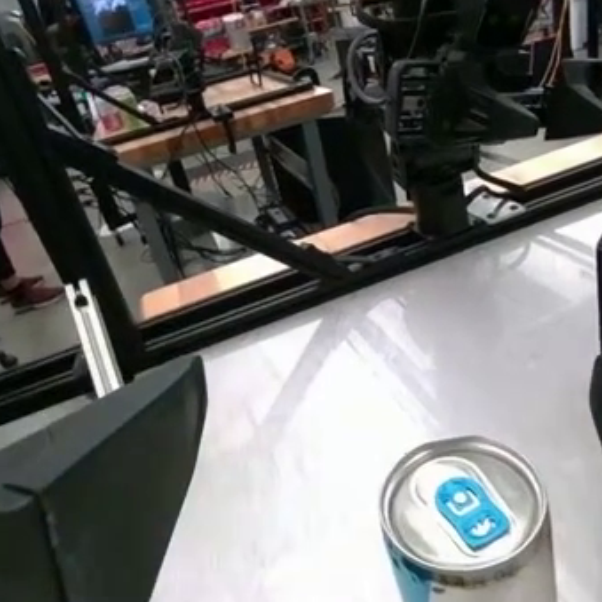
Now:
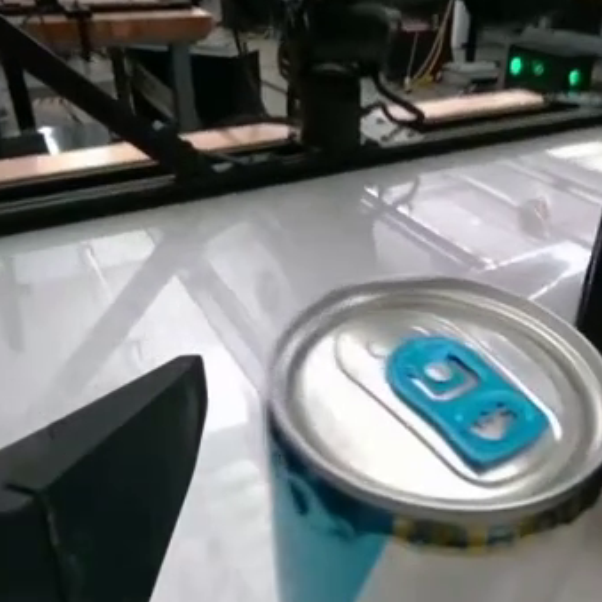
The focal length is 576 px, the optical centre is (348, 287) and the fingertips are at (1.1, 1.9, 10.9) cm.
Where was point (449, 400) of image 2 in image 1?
[463, 514]
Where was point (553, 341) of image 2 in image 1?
[522, 467]
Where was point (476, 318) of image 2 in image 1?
[484, 457]
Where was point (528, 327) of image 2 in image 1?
[510, 460]
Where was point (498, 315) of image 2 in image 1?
[496, 453]
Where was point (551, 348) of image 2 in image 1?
[521, 471]
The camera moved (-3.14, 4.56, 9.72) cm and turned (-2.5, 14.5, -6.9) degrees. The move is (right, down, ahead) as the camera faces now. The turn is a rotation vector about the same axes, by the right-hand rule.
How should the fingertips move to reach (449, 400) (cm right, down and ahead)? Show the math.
In image 1: (463, 514)
Lens distortion: small
Without the rotation = (463, 514) rotated by (2.5, -14.5, 6.9) degrees = (290, 486)
Shift in x = 290 − 449 = -159 px
Pixels from centre = 290 − 348 = -58 px
Depth = (focal length × move right − pixels from centre × move ahead) ÷ shift = (576 × (-3.14) − (-58) × 9.72) ÷ (-159) = (-1808.64 − (-563.76)) ÷ (-159) = -1244.88 ÷ (-159) = 7.8 cm
Right of the camera = (x − centre x) × depth ÷ focal length = (449 − 348) × 7.8 ÷ 576 = 1.4 cm
Down from the camera = (y − centre y) × depth ÷ focal length = (400 − 287) × 7.8 ÷ 576 = 1.5 cm
From the fingertips = (right, down, depth) − fingertips = (1.4, 1.5, 7.8) − (1.1, 1.9, 10.9) = (0.3, -0.4, -3.1) cm
Is that point where the fingertips would close? maybe
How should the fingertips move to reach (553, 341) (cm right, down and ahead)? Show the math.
In image 1: (522, 467)
Lens distortion: small
Without the rotation = (522, 467) rotated by (2.5, -14.5, 6.9) degrees = (350, 444)
Shift in x = 350 − 553 = -203 px
Pixels from centre = 350 − 348 = 2 px
Depth = (focal length × move right − pixels from centre × move ahead) ÷ shift = (576 × (-3.14) − 2 × 9.72) ÷ (-203) = (-1808.64 − 19.44) ÷ (-203) = -1828.08 ÷ (-203) = 9.0 cm
Right of the camera = (x − centre x) × depth ÷ focal length = (553 − 348) × 9.0 ÷ 576 = 3.2 cm
Down from the camera = (y − centre y) × depth ÷ focal length = (341 − 287) × 9.0 ÷ 576 = 0.8 cm
From the fingertips = (right, down, depth) − fingertips = (3.2, 0.8, 9.0) − (1.1, 1.9, 10.9) = (2.1, -1.1, -1.9) cm
Is that point where the fingertips would close? maybe
